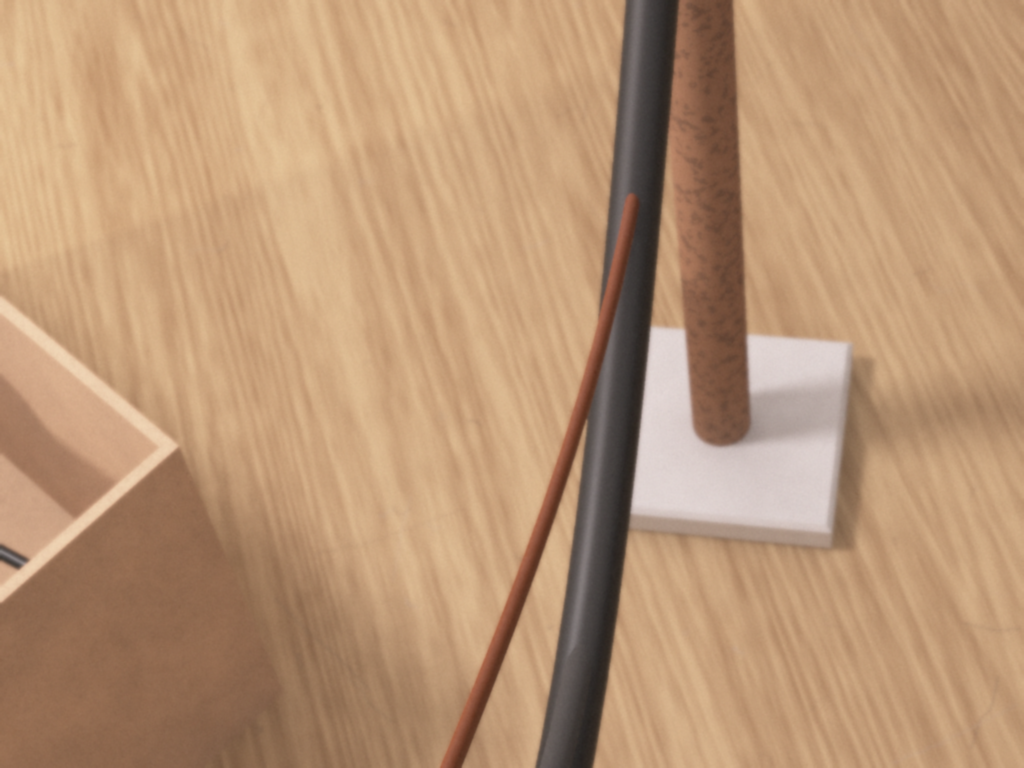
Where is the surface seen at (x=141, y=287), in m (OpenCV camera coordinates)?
(-0.152, -0.040, 0.962)

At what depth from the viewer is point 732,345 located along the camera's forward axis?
2.688 ft

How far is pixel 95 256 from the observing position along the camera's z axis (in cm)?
97.4

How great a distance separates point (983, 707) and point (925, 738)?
0.024 m

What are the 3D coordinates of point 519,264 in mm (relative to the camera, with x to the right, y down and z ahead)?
(3, -48, 948)

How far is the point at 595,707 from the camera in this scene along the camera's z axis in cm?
56.5

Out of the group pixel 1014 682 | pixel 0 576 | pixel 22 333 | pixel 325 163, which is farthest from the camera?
pixel 325 163

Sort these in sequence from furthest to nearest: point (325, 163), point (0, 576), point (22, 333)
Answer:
point (325, 163), point (0, 576), point (22, 333)

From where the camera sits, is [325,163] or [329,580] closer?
[329,580]

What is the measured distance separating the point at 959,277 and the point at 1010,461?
8.6 centimetres

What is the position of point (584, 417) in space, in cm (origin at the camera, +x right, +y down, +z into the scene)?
(1.7, 0.8, 53.5)

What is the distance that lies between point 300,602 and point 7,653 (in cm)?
18.2

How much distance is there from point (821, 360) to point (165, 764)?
0.287 metres

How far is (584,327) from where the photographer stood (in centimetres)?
92.7

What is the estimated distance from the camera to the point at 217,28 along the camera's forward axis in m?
1.038

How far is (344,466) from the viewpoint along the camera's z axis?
90.3cm

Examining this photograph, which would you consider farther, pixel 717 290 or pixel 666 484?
pixel 666 484

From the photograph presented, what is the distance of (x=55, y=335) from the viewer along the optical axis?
3.128 feet

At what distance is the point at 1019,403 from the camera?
886 millimetres

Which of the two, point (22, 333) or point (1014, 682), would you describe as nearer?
point (22, 333)

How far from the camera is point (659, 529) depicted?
0.869m

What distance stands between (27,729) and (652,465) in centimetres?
25.7

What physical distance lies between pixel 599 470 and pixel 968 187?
407 mm
